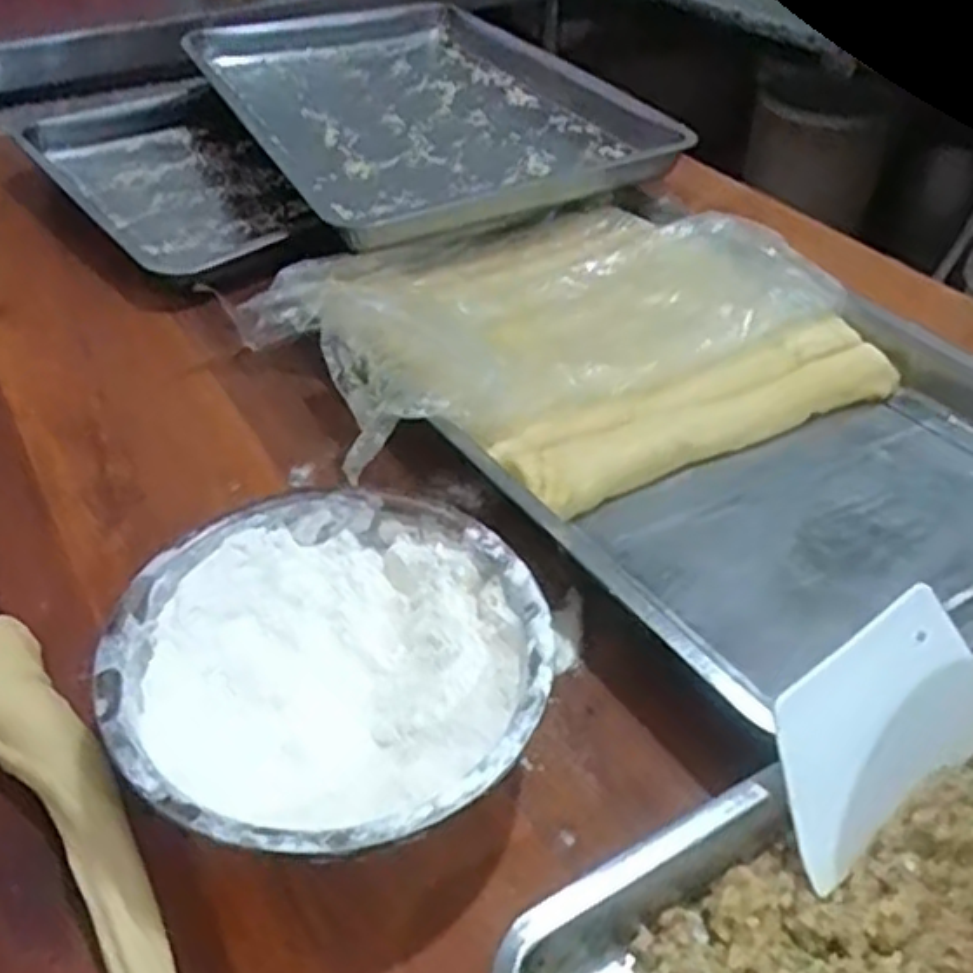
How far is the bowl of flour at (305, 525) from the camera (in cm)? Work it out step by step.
Endpoints: (92, 670), (553, 670)
Actual size ≈ 24.4 cm
Size in pixels = 553 - 92 = 461 px
Focal length ≈ 970 px
Depth = focal length * actual size / size in pixels = 970 * 24.4 / 461 = 51.3 cm
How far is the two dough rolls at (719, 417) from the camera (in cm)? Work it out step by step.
Endpoints: (521, 484), (876, 347)
Actual size ≈ 28.4 cm
Size in pixels = sqrt((876 - 521)^2 + (484 - 347)^2) = 381 px
Depth = focal length * actual size / size in pixels = 970 * 28.4 / 381 = 72.3 cm
